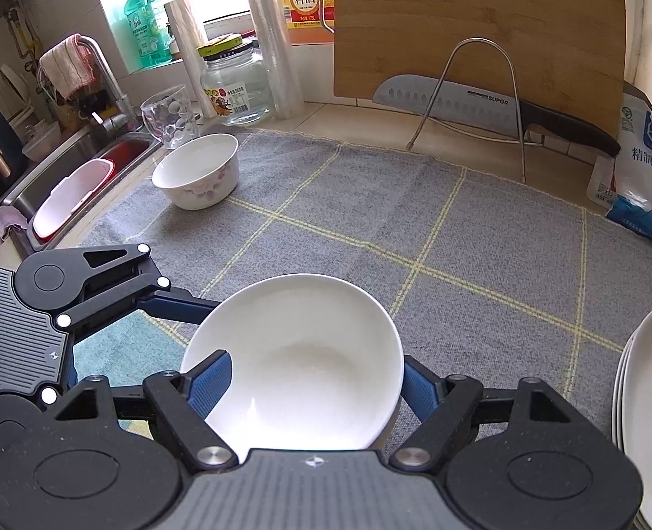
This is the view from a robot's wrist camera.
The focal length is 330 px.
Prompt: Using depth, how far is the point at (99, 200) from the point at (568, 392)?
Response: About 64 cm.

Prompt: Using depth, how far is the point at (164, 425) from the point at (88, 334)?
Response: About 11 cm.

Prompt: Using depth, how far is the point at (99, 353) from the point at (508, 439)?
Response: About 33 cm.

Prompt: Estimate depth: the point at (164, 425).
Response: About 6 cm.

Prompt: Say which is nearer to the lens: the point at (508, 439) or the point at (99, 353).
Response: The point at (508, 439).

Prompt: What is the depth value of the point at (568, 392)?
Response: About 18 cm.

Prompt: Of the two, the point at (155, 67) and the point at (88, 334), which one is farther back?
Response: The point at (155, 67).

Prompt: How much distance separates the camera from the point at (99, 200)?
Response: About 45 cm.

